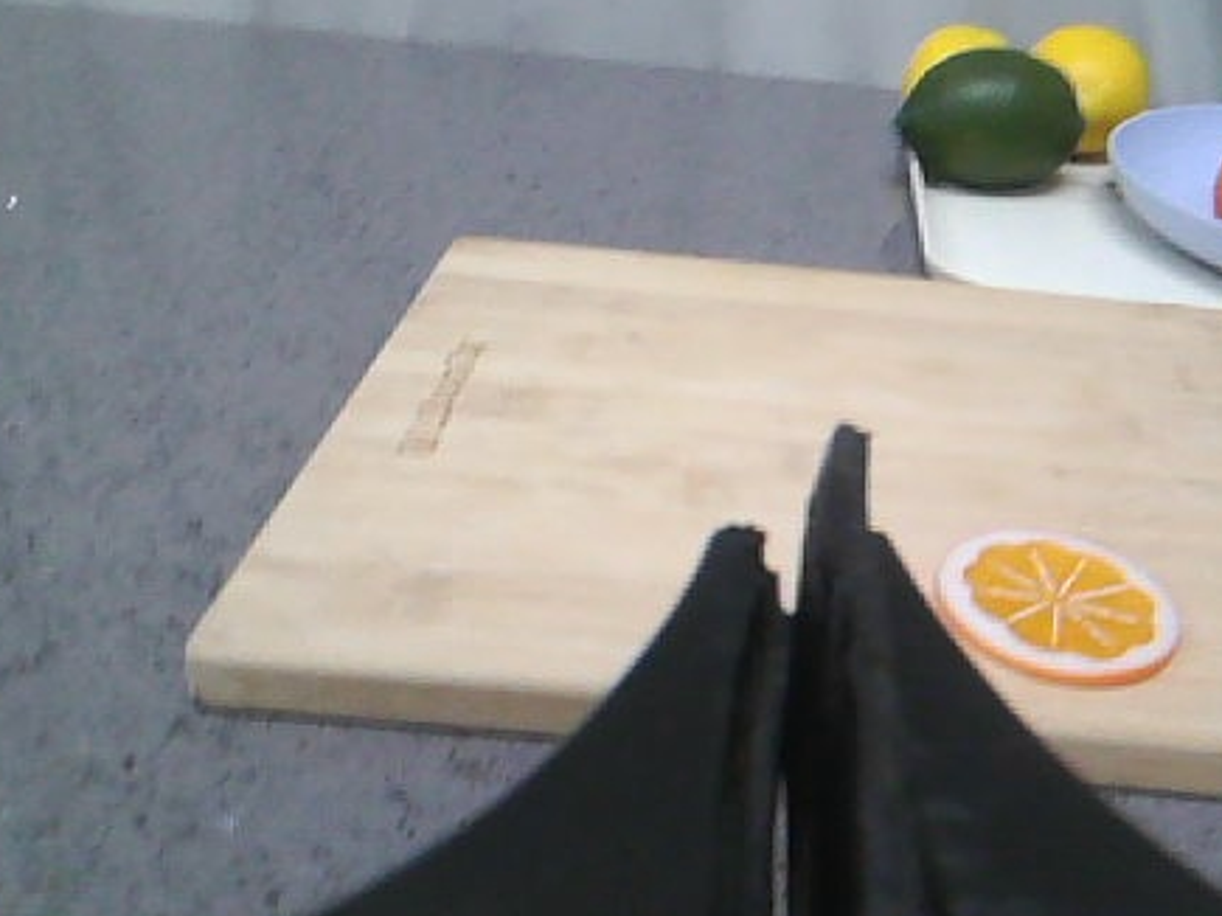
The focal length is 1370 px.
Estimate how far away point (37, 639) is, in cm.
31.8
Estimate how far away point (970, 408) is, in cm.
42.6
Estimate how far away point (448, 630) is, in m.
0.31
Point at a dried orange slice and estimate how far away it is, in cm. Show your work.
Pixel: (1052, 602)
Edges: (939, 588), (1180, 628)
Apparent size = sqrt((1180 - 939)**2 + (628 - 588)**2) = 244 px
True size ~ 5.8 cm
Distance = focal length * true size / apparent size = 1370 * 5.8 / 244 = 32.6 cm
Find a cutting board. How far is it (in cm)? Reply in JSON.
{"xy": [484, 543], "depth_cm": 34.0}
